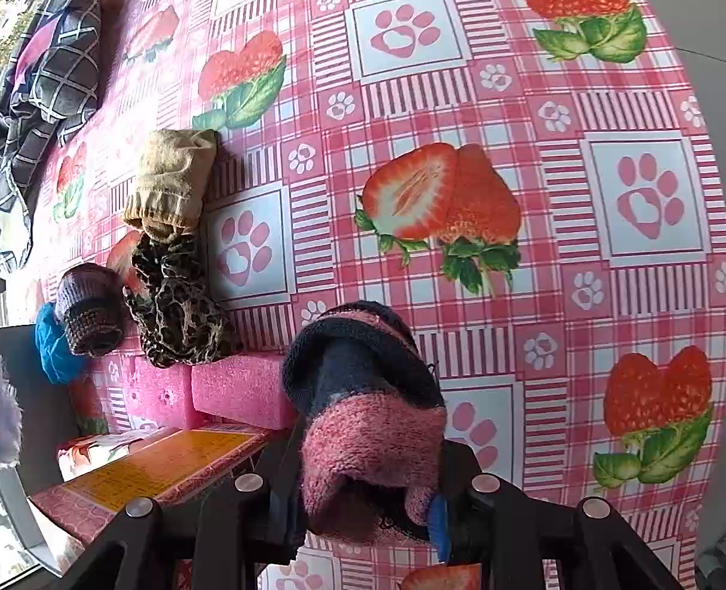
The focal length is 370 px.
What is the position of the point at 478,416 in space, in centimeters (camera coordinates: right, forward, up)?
(6.2, 18.5, -6.5)

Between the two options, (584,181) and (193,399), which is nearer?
(584,181)

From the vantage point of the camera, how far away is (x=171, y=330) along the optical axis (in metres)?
0.199

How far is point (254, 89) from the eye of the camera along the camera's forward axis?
221mm

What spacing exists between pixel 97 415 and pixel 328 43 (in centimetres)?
39.1

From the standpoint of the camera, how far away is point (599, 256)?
162 mm

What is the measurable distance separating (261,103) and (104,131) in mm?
203

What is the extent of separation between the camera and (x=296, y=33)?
21.2cm

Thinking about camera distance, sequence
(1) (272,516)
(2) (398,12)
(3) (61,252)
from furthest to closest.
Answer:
1. (3) (61,252)
2. (2) (398,12)
3. (1) (272,516)

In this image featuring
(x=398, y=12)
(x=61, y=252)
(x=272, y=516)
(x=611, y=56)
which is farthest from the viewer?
(x=61, y=252)

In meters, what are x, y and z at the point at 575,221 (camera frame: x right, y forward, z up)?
(0.110, 0.166, 0.040)

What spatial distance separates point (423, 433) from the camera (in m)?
0.078

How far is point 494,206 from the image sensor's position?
18.0 cm

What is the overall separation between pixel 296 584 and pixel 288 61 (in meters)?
0.387

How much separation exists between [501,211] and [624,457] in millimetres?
157

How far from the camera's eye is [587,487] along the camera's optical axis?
163 mm

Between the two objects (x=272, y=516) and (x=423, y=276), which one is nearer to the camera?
(x=272, y=516)

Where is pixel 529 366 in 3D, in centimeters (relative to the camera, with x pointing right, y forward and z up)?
(8.7, 17.6, -3.6)

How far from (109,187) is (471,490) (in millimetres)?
359

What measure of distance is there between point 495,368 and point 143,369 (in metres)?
0.235

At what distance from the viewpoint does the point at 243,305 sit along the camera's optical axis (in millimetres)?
225

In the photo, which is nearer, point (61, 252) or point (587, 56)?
point (587, 56)

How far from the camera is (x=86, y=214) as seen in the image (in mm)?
285
